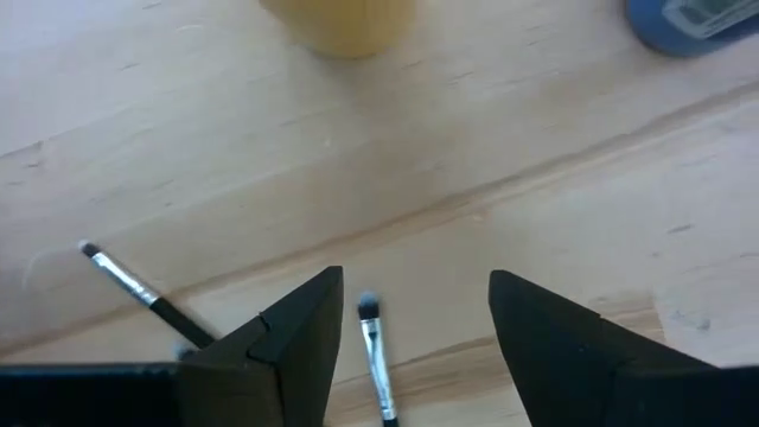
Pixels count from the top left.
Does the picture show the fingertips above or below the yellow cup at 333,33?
below
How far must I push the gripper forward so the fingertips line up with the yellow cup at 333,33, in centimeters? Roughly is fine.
5 cm
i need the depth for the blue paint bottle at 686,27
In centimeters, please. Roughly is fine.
12 cm
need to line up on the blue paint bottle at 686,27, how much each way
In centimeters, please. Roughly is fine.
9 cm to the right; 7 cm up
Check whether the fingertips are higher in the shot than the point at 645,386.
yes
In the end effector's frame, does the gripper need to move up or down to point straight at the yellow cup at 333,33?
up
